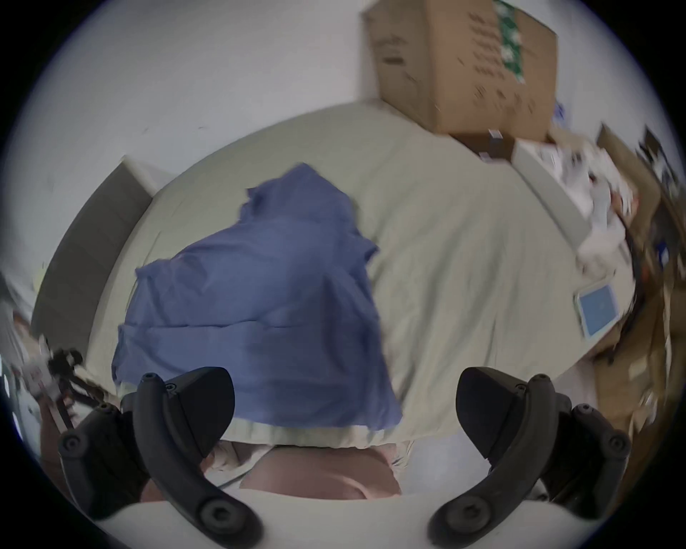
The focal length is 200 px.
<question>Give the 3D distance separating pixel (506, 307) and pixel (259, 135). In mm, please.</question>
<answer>1057</answer>
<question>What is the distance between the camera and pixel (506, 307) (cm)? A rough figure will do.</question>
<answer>20</answer>
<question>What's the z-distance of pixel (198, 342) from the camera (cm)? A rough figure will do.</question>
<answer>26</answer>
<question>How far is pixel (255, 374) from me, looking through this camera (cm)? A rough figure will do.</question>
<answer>22</answer>
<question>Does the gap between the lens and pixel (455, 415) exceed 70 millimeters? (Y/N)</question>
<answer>Y</answer>
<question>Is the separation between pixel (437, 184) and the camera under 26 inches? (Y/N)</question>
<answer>Y</answer>
